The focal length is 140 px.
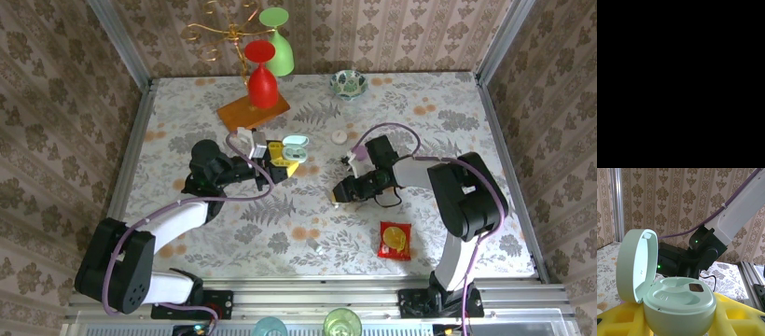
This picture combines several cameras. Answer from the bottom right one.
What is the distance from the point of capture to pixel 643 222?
2.577 feet

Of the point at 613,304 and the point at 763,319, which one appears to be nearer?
the point at 763,319

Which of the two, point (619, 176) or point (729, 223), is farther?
point (619, 176)

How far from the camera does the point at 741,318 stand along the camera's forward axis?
7.4cm

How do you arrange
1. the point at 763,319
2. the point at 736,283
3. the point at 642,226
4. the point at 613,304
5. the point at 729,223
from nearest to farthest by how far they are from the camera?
the point at 763,319 → the point at 729,223 → the point at 613,304 → the point at 736,283 → the point at 642,226

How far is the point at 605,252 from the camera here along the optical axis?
662 mm

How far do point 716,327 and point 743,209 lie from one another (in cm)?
27.0

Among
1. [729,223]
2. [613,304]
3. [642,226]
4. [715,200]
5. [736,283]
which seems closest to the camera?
[729,223]

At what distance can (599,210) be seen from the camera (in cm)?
66.4

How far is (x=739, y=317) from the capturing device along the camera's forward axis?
0.249ft

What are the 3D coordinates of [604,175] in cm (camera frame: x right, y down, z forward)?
(-37.5, -37.2, 65.1)

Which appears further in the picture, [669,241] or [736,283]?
[669,241]

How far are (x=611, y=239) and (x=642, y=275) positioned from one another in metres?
0.794

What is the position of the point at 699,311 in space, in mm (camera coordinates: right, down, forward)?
(9, 29, 68)

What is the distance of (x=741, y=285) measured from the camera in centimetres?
55.2

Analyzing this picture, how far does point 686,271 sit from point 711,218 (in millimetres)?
134

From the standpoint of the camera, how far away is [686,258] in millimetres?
302

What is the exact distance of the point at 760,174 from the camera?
268 mm

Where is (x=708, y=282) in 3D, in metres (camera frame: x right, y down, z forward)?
(0.107, 0.120, 0.541)

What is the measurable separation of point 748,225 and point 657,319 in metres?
0.717

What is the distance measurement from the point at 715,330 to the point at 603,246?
80.6 cm

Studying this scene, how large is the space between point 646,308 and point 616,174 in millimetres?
810

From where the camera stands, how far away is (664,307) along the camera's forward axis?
2.62 inches
